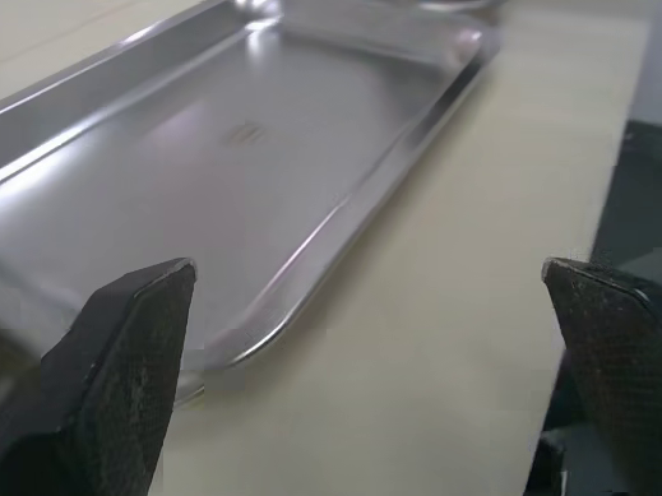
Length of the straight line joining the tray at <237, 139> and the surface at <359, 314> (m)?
roughly 0.132m
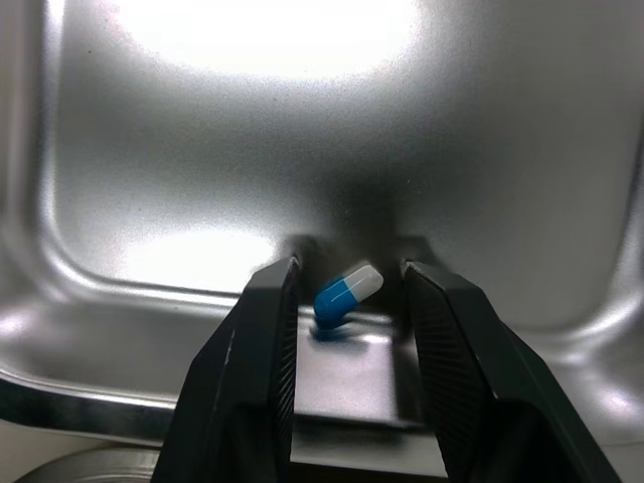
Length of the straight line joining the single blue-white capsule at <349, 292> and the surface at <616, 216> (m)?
roughly 0.074m
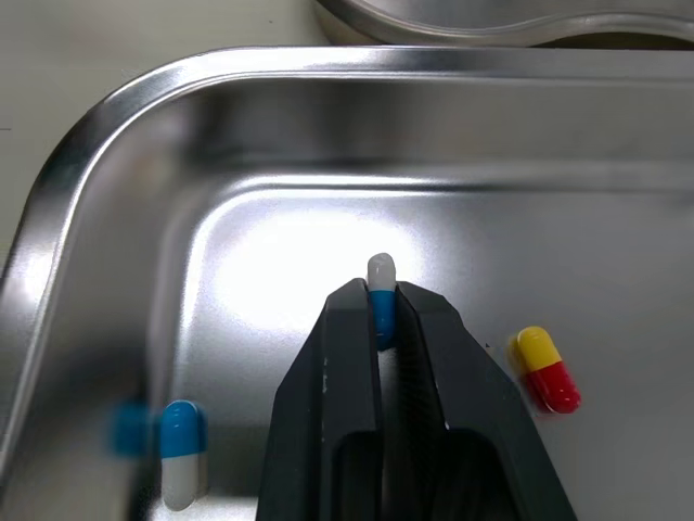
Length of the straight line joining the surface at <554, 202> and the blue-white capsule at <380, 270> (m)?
roughly 0.061m
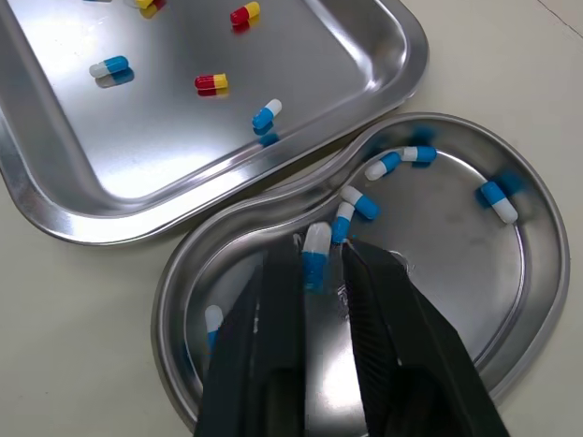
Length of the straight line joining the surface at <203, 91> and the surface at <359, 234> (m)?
roughly 0.116m
